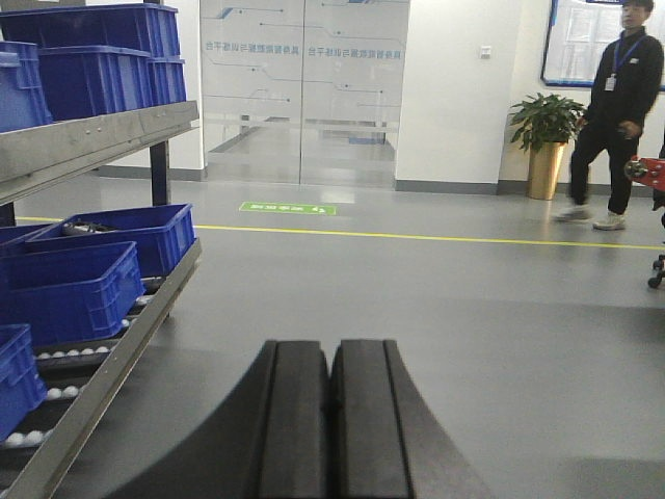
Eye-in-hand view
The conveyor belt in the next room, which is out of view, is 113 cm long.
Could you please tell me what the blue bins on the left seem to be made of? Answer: They seem to be made of plastic.
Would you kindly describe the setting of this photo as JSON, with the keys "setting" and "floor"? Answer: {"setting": "indoor industrial or warehouse-like space", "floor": "smooth grey floor with a yellow line"}
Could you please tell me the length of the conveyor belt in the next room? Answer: It is 113 cm.
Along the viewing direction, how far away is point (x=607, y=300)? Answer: 2.49 m.
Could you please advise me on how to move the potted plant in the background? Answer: Please hold it by the pot with a steady grip and keep it upright, taking care not to pull on the leaves.
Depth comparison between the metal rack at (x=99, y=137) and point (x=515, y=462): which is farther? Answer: Point (x=515, y=462).
